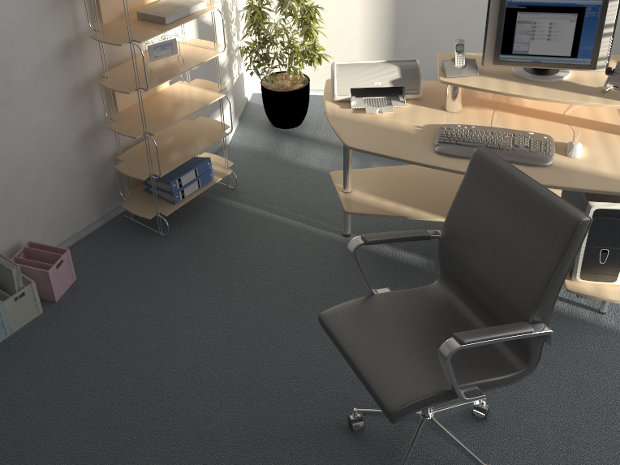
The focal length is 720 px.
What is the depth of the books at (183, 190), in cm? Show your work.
Edge pixels: (158, 196), (214, 176)
Actual size ≈ 33.9 cm
Size in the image = √((214 - 158)² + (196 - 176)²) = 59 px
Distance = focal length × actual size / size in the image = 720 × 33.9 / 59 = 413.7 cm
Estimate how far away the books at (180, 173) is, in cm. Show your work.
Edge pixels: (158, 188), (210, 158)
Actual size ≈ 34.2 cm
Size in the image = √((210 - 158)² + (188 - 158)²) = 60 px
Distance = focal length × actual size / size in the image = 720 × 34.2 / 60 = 410.4 cm
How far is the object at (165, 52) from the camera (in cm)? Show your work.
Edge pixels: (146, 50), (179, 50)
Actual size ≈ 17.2 cm
Size in the image = 179 - 146 = 33 px
Distance = focal length × actual size / size in the image = 720 × 17.2 / 33 = 375.3 cm
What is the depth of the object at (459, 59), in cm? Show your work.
Edge pixels: (460, 39), (460, 77)
Actual size ≈ 17.7 cm
Size in the image = 77 - 39 = 38 px
Distance = focal length × actual size / size in the image = 720 × 17.7 / 38 = 335.4 cm
